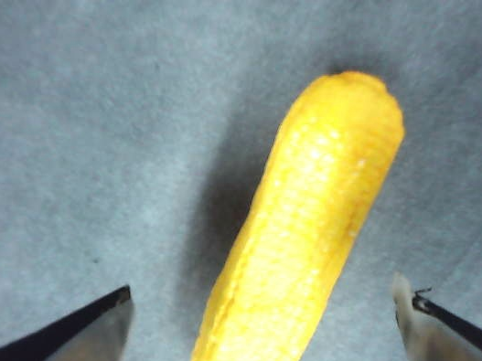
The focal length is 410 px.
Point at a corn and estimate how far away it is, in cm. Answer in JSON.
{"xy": [338, 139], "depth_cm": 13.1}
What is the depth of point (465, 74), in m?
0.169
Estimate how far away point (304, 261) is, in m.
0.138
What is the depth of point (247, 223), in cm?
14.7
